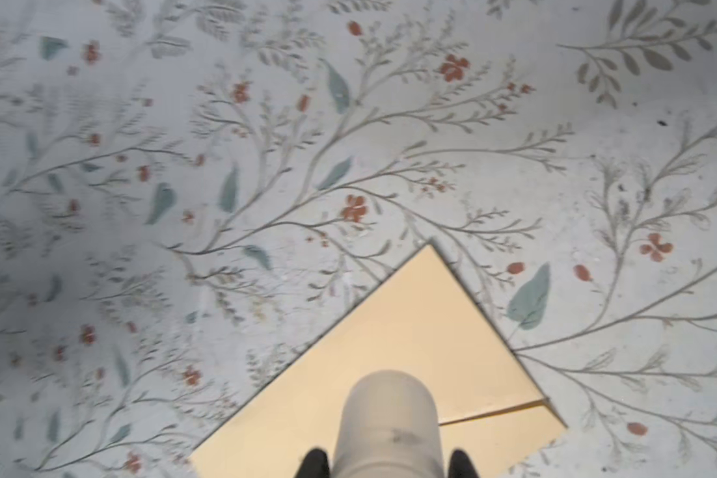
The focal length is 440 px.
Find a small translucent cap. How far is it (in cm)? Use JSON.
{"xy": [390, 466], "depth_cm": 8.0}
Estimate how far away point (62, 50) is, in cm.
34.0
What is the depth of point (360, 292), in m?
0.253
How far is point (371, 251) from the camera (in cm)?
25.1
